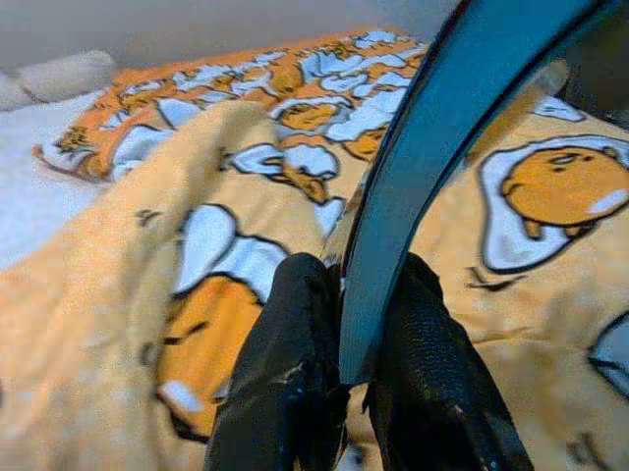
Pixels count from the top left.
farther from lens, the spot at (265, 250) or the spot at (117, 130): the spot at (117, 130)
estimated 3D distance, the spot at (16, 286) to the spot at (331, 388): 42.6 centimetres
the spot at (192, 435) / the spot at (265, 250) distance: 15.2 centimetres
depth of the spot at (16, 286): 37.7 centimetres
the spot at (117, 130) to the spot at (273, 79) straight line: 35.6 centimetres
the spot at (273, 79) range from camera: 81.9 centimetres
